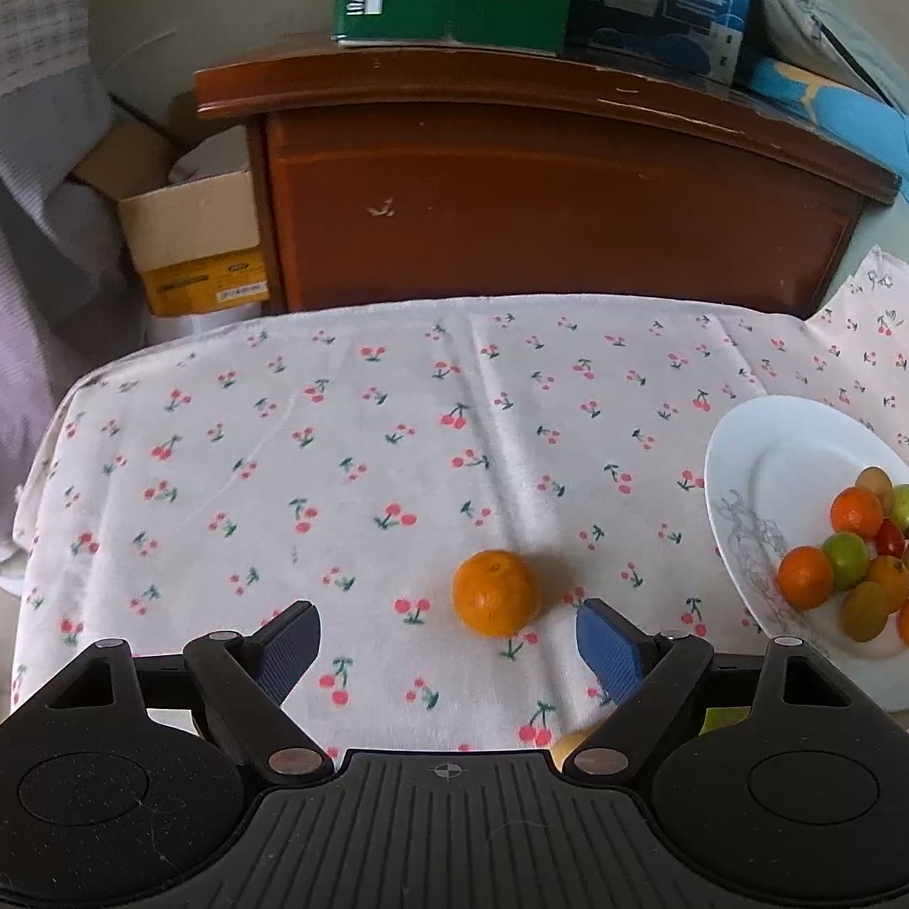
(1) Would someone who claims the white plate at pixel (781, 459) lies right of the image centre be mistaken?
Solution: no
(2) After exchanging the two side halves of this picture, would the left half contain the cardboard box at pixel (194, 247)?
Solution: no
